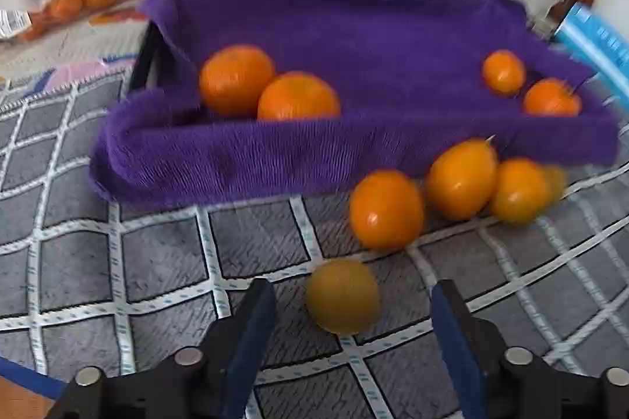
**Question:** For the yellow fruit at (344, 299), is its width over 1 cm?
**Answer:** yes

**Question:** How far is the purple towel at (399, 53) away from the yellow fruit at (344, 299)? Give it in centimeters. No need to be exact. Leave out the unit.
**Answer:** 21

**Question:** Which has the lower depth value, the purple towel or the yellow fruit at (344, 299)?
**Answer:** yellow fruit

